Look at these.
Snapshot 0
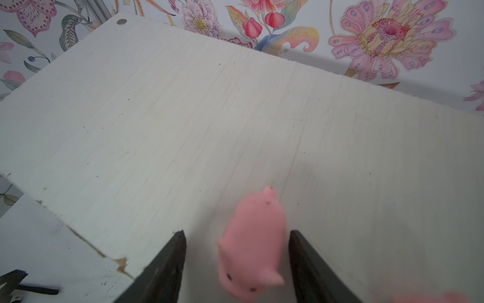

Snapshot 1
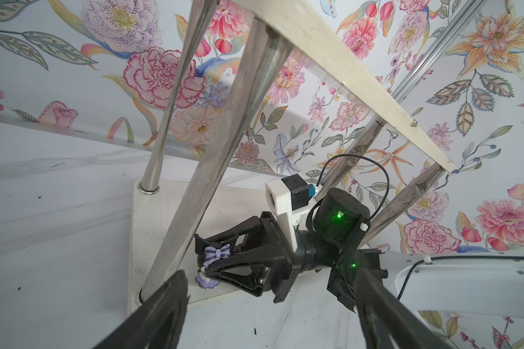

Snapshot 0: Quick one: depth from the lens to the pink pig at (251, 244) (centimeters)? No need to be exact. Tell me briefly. Roughly 8 cm.
